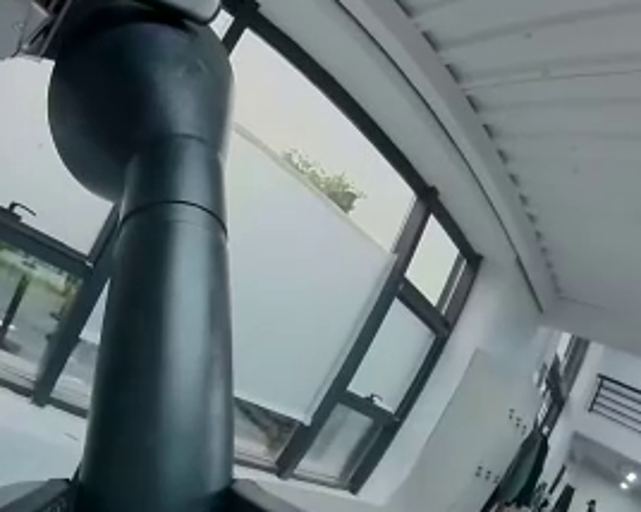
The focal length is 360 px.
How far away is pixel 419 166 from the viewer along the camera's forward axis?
2.561 metres

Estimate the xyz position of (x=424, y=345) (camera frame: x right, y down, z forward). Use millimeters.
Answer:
(842, 678, 3016)

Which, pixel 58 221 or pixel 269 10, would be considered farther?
pixel 269 10

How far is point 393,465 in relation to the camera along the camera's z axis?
106.30 inches

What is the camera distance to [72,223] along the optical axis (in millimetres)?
1248

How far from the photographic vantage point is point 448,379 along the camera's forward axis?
288.9cm

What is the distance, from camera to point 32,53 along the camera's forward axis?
182 mm

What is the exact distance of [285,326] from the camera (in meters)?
2.080

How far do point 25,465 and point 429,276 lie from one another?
295.0 centimetres

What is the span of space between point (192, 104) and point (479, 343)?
122.54 inches

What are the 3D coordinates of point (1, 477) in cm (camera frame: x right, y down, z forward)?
(-116.9, 89.2, 86.4)

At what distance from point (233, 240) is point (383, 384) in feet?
5.516

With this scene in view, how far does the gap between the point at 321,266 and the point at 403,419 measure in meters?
1.537

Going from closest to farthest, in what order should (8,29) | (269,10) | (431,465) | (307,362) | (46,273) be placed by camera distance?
(8,29), (46,273), (269,10), (307,362), (431,465)

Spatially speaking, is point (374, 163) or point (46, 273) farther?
point (374, 163)

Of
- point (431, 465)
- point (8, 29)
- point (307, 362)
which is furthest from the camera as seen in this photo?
point (431, 465)

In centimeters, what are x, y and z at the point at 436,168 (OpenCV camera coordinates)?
(75.2, -54.9, 249.6)

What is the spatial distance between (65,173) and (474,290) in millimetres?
3050

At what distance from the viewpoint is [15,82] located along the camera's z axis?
1033 millimetres

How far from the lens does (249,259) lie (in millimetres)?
1867

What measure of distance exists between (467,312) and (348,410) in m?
1.242

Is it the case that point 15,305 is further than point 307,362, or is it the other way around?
point 307,362

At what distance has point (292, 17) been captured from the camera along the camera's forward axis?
174.3cm
